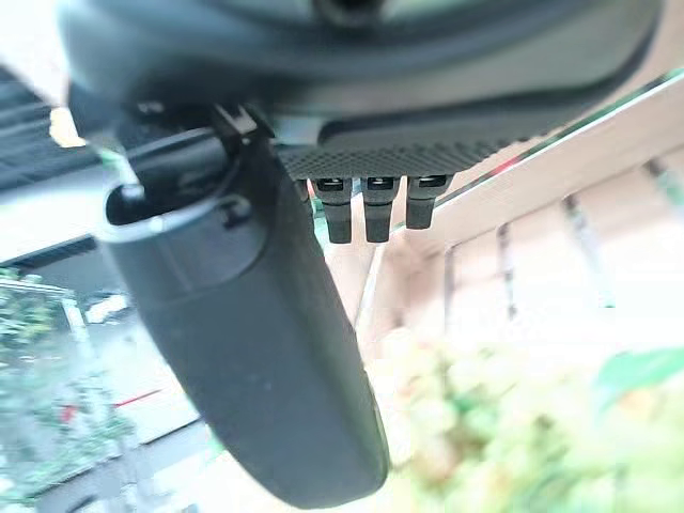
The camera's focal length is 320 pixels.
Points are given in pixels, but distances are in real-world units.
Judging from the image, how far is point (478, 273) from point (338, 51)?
Approximately 33.9 cm.
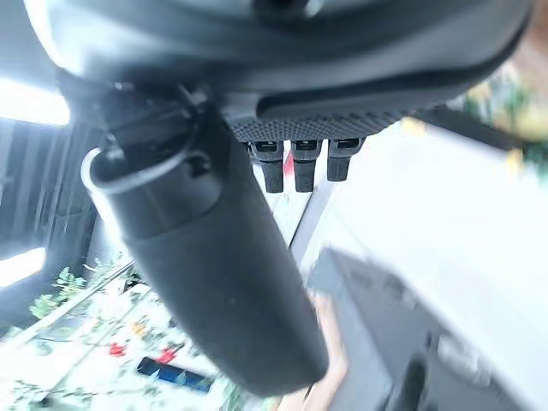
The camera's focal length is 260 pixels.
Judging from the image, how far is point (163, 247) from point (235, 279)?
Approximately 2.0 cm.
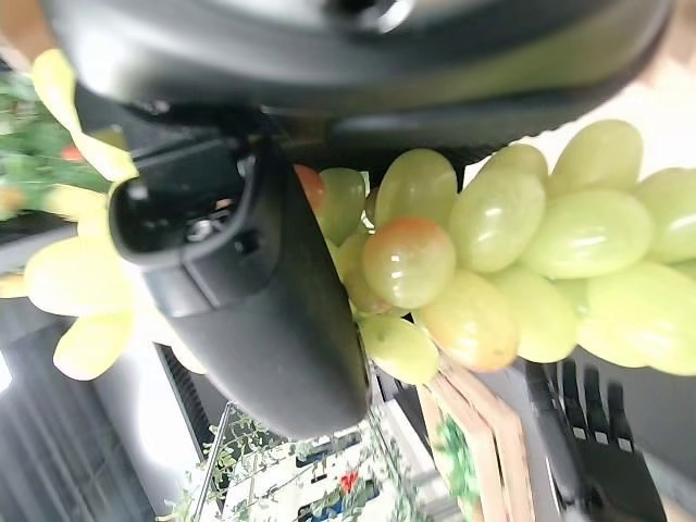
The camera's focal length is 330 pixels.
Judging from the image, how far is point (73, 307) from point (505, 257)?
Approximately 11.2 cm.
